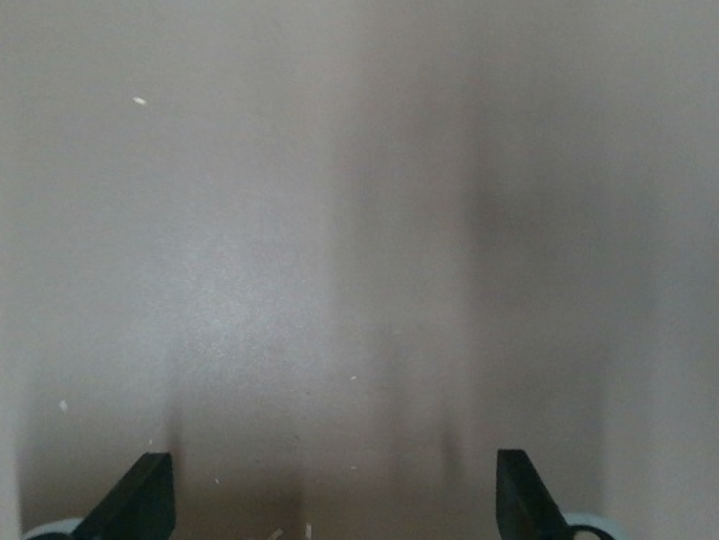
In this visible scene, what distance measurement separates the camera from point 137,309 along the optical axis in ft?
1.092

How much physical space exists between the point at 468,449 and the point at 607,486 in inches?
3.60

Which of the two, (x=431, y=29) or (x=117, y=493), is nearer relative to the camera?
(x=117, y=493)

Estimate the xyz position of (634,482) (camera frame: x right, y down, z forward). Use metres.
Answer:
(0.172, 0.133, 0.340)

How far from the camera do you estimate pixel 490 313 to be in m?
0.334

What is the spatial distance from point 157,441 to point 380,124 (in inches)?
9.22

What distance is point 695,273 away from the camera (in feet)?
1.091

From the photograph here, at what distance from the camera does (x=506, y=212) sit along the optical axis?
1.084ft

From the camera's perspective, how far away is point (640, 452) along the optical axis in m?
0.339

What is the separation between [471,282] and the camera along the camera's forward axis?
33.3 centimetres

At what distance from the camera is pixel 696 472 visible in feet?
1.112

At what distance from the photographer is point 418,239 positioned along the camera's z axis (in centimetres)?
33.1

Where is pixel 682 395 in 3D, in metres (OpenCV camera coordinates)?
(0.202, 0.078, 0.337)

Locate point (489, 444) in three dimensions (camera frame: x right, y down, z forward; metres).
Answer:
(0.080, 0.107, 0.338)

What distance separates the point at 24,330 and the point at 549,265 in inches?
12.56

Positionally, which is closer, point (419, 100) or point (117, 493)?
point (117, 493)

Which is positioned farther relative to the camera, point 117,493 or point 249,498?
point 249,498

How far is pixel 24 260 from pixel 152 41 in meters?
0.151

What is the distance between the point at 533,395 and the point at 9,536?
1.089 ft

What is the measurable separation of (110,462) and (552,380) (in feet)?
0.901

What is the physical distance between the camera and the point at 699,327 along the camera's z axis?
334 millimetres
